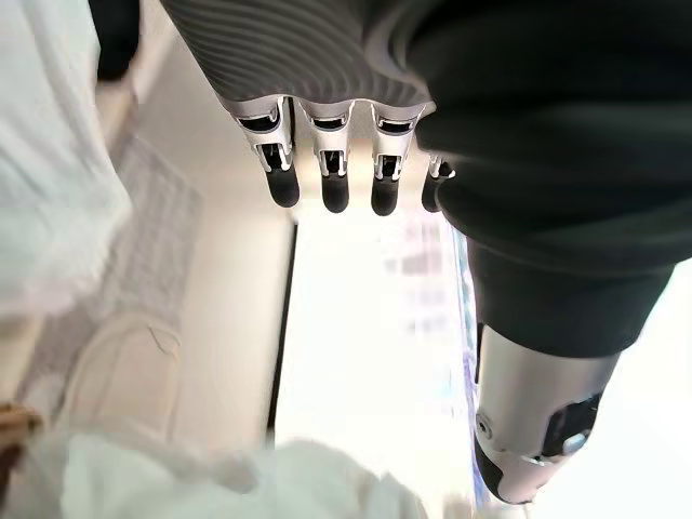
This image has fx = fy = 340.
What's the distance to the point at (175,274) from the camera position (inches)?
I'd estimate 48 in.
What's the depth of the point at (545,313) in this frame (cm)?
The depth is 6 cm.
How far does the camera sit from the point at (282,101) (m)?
0.11 m.
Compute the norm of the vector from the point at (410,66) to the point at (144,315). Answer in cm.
About 123 cm, straight-line.
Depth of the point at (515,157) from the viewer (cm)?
About 5 cm.
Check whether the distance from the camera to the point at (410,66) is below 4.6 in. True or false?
true
